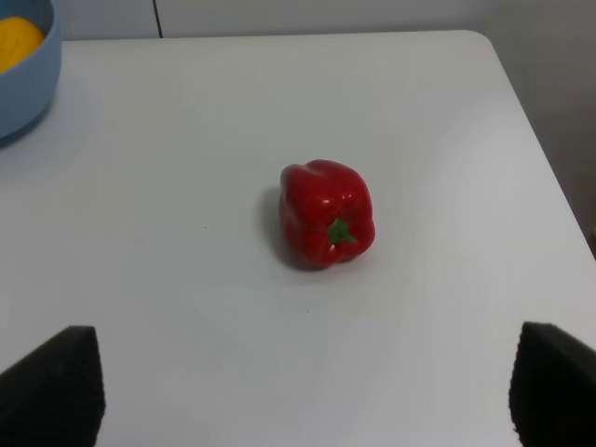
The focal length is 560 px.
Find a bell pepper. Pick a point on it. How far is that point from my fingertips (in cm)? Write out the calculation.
Where the fingertips would meet: pixel (317, 371), depth ≈ 12.0 cm
Bell pepper: pixel (325, 212), depth ≈ 41.8 cm
Ahead = object depth - fingertip depth = 41.8 - 12.0 = 29.8 cm
Right of the fingertips ≈ 1.7 cm
Down from the fingertips ≈ -4.1 cm
Straight-line distance = sqrt(ahead^2 + right^2 + down^2) = sqrt(29.8^2 + 1.7^2 + (-4.1)^2) = 30.1 cm
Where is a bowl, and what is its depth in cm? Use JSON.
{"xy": [27, 88], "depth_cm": 48.9}
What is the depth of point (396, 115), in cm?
58.4
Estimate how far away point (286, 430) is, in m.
0.374
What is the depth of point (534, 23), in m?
0.697
